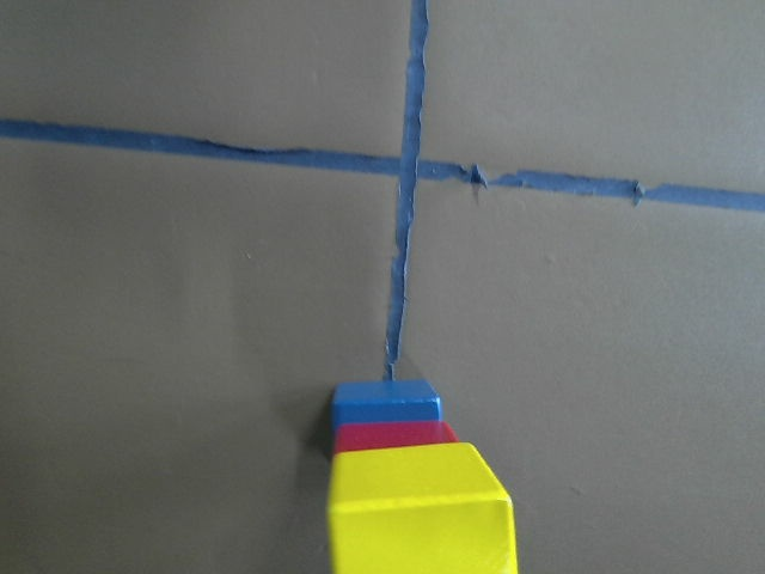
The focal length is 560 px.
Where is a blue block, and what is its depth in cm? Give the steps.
Pixel: (380, 401)
Edge pixels: (332, 407), (439, 397)
Size in pixels = √((439 − 332)² + (407 − 397)²) = 107 px
Physical size ≈ 4.9 cm
Depth = focal length × physical size ÷ size in pixels = 560 × 4.9 ÷ 107 = 25.6 cm
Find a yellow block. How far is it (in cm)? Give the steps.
Pixel: (423, 508)
Edge pixels: (328, 508), (512, 508)
Size in pixels = 512 − 328 = 184 px
Physical size ≈ 5.3 cm
Depth = focal length × physical size ÷ size in pixels = 560 × 5.3 ÷ 184 = 16.1 cm
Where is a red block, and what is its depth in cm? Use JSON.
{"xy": [371, 435], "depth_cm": 22.4}
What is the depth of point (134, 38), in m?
0.29
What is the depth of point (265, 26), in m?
0.30
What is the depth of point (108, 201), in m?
0.29
